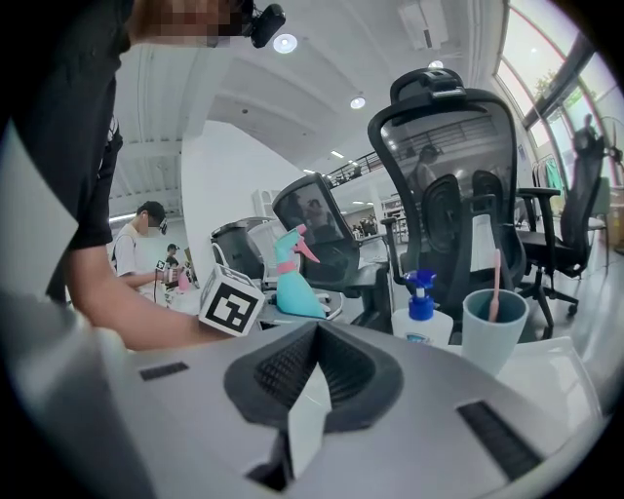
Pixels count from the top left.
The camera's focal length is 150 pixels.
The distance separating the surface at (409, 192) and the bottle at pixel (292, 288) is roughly 438 millimetres.
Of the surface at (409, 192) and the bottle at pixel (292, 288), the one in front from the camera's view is the bottle at pixel (292, 288).
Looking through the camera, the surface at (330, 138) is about 4899 millimetres away.
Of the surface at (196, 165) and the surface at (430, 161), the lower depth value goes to the surface at (430, 161).
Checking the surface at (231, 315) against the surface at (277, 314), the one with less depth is the surface at (231, 315).
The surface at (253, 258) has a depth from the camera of 1335 millimetres.
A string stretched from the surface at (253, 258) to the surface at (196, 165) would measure 1426 millimetres.
